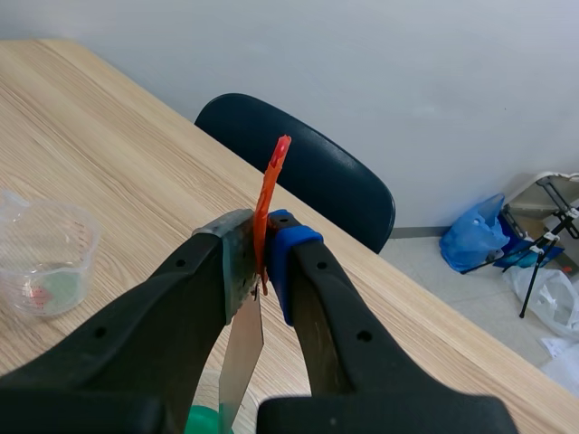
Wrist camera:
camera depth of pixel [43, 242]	380 mm
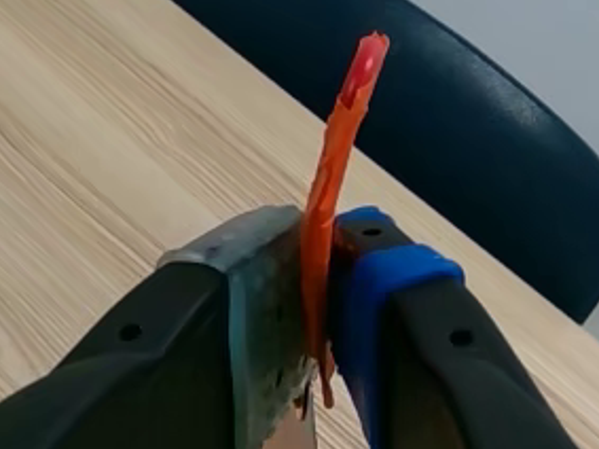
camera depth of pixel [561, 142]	621 mm
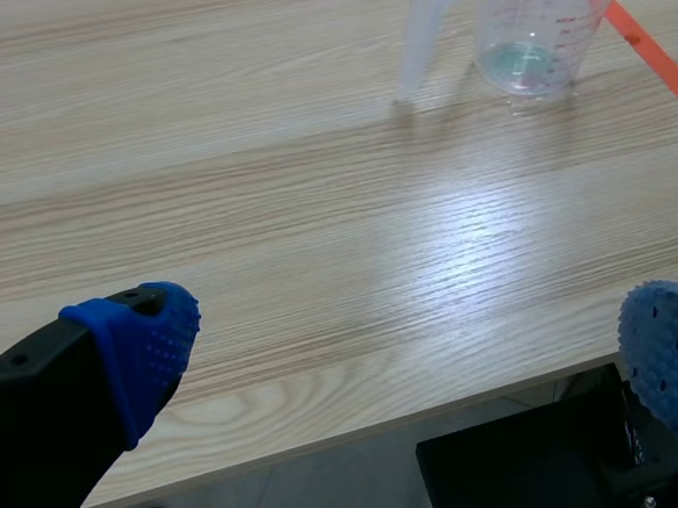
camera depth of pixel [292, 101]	382 mm
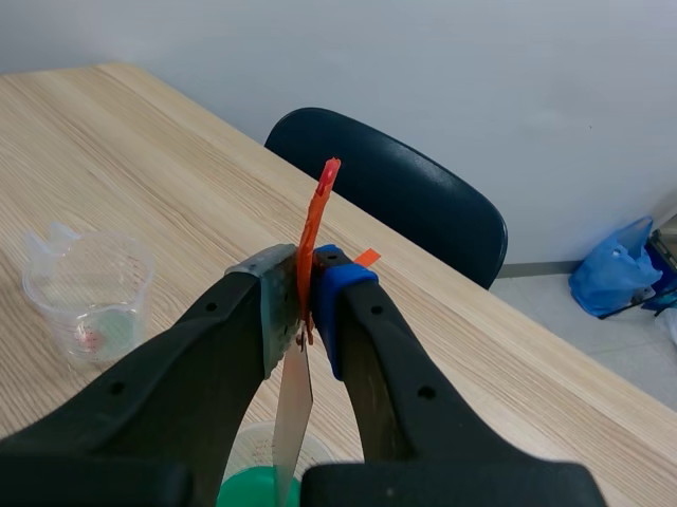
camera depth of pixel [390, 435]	64 mm
